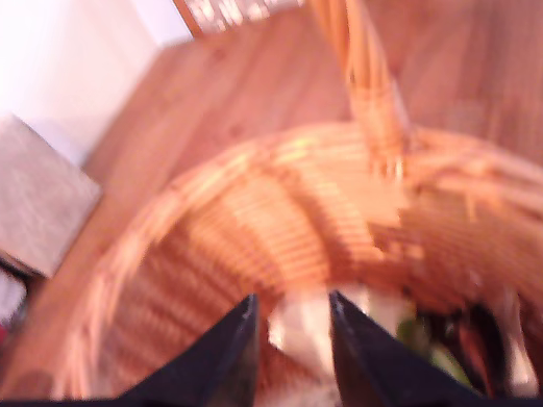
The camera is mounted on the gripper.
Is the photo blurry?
Yes, much of the photo is blurry.

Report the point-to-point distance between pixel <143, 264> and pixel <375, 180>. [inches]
4.6

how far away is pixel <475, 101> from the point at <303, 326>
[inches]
8.2

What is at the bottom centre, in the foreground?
Two dark gripper fingers

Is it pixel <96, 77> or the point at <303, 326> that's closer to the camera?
point at <303, 326>

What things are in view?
A wicker basket with items inside, dark gripper fingers, a wooden surface and a greyish block-like object

